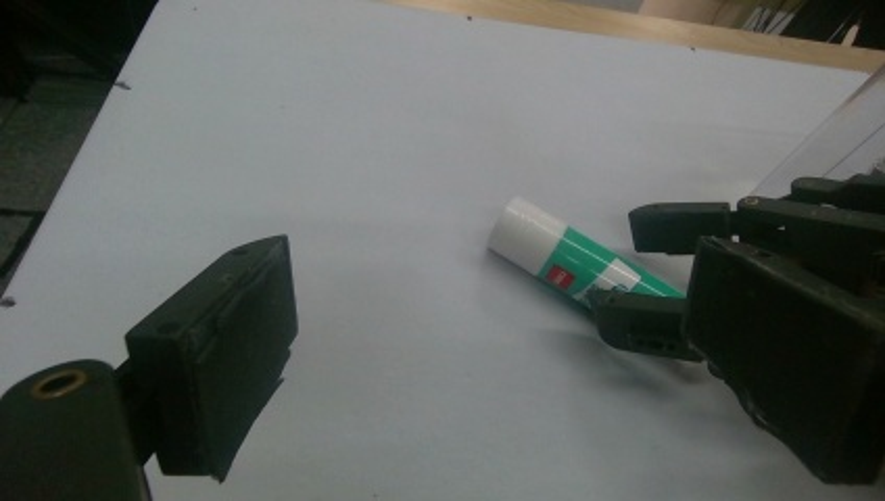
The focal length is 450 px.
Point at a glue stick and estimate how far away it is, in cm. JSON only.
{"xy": [533, 239], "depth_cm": 18.6}
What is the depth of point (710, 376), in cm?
18.9
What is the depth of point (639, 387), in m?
0.18
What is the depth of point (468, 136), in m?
0.25
